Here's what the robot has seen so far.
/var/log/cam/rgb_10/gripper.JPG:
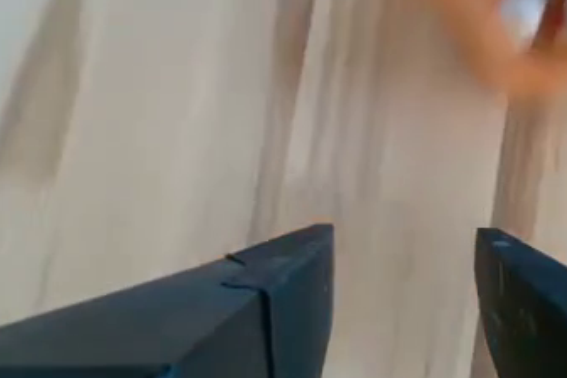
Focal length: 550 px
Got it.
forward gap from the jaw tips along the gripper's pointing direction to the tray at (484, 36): 0.134m
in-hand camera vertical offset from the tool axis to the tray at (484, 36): up 0.022m
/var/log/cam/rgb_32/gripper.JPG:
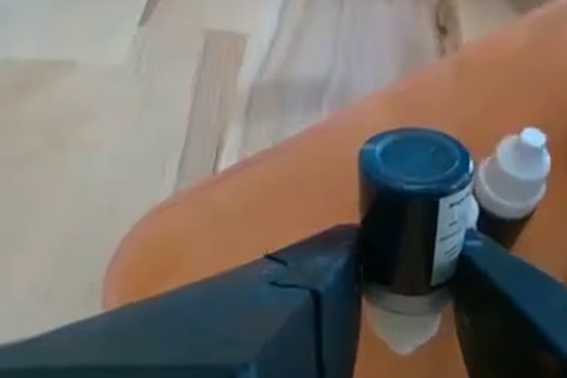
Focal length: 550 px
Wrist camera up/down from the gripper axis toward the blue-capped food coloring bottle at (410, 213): up
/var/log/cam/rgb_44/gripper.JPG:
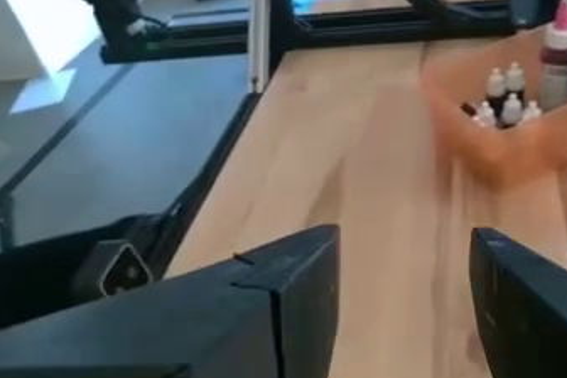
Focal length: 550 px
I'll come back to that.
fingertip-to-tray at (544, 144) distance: 0.373m
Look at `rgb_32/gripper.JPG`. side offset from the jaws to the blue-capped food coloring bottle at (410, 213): left 0.003m
